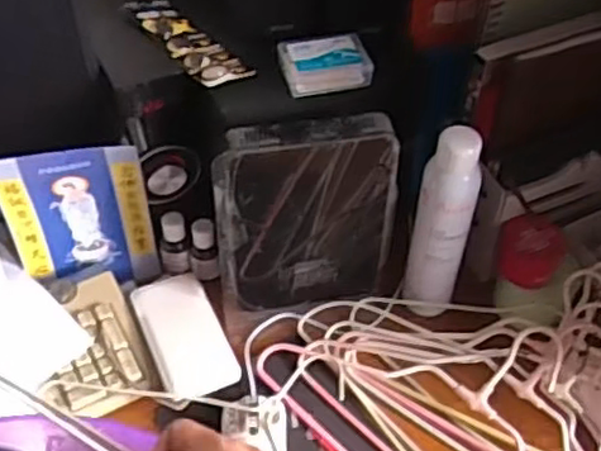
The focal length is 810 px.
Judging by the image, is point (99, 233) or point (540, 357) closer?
point (540, 357)

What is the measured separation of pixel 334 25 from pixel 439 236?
0.24 metres

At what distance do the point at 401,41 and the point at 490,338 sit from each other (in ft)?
1.09

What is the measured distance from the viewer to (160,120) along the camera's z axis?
88.9 cm

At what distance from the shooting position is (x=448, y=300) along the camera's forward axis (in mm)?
903

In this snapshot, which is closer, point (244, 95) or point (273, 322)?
point (244, 95)

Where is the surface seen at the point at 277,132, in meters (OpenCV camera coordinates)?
(-0.020, -0.083, 0.724)

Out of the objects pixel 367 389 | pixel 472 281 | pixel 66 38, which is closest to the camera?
pixel 66 38

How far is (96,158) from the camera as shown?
80.4cm

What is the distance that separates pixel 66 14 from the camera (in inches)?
28.92

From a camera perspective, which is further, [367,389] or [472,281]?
[472,281]

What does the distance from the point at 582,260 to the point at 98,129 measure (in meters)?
0.53

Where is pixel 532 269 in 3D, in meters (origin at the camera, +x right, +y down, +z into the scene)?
(0.253, 0.048, 0.867)

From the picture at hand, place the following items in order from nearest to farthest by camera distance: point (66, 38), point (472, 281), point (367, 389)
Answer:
1. point (66, 38)
2. point (367, 389)
3. point (472, 281)

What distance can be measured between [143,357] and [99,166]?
0.647 feet

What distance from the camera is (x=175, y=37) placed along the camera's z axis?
81.5cm

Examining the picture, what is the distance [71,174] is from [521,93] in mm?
447

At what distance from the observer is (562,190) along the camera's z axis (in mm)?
883

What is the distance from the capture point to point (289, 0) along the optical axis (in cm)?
78.8

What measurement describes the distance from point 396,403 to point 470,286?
0.18 m

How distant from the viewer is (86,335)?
849 millimetres

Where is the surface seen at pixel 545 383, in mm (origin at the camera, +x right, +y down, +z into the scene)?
(243, 156, 784)

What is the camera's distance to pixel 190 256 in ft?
3.03
